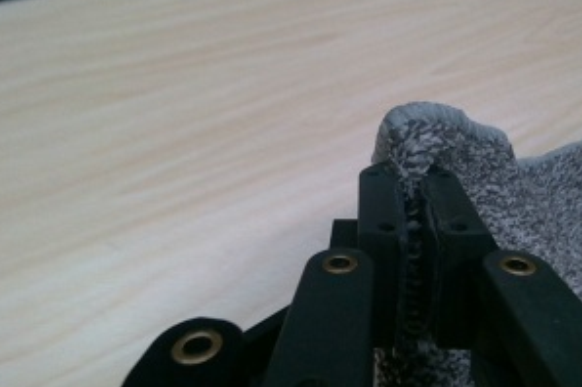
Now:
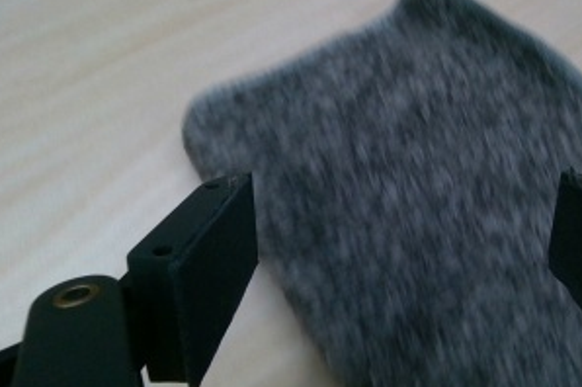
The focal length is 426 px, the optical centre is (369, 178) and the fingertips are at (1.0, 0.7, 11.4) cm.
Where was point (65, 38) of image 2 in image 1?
[339, 92]
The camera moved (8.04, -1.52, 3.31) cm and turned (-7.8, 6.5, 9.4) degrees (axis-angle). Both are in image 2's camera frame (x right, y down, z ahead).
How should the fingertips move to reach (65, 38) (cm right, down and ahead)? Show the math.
Match in image 1: (339, 92)
Lens distortion: small
Corrected for the turn = (339, 92) rotated by (7.8, -6.5, -9.4) degrees = (268, 38)
Parallax in x = 268 - 65 = 203 px
Pixels from centre = 268 - 369 = -101 px
Depth = (focal length * move right - pixels from centre * move ahead) / parallax = (426 * 8.04 - (-101) * 3.31) / 203 = (3425.04 - (-334.31)) / 203 = 3759.35 / 203 = 18.5 cm
Right of the camera ~ -13.4 cm
Down from the camera ~ -6.2 cm
From the fingertips = (right, down, depth) - fingertips = (-13.4, -6.2, 18.5) - (1.0, 0.7, 11.4) = (-14.4, -6.9, 7.1) cm
Between the fingers? no
